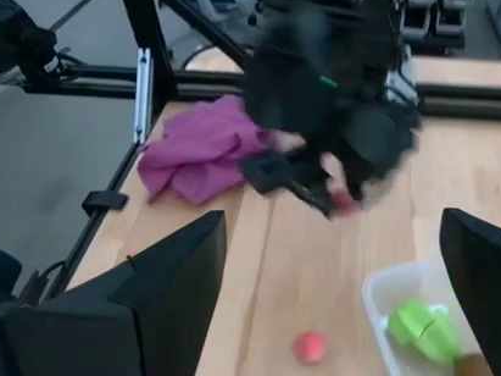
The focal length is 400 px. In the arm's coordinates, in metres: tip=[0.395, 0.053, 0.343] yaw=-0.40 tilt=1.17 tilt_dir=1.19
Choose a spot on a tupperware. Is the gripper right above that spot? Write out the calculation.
Tupperware: pixel (385, 292)
Going straight down, the gripper lands: below the picture
Error right in the picture ≈ 0.082 m
Error up in the picture ≈ 0.158 m
Picture right, in the arm's axes = (cos(yaw), sin(yaw)) = (cos(-0.40), sin(-0.40)) = (0.921, -0.389)
Picture up, in the arm's axes = (-sin(yaw), cos(yaw)) = (0.389, 0.921)
Move = error right · picture right + error up · picture up = 0.082 · (0.921, -0.389) + 0.158 · (0.389, 0.921) = (0.137, 0.114) m
Goal = tip + move = (0.395, 0.053) + (0.137, 0.114) = (0.532, 0.167) m
Distance to move = √(0.137² + 0.114²) = 0.178 m
Lined up (within 0.02 m)? 0.178 ≥ 0.02, so no
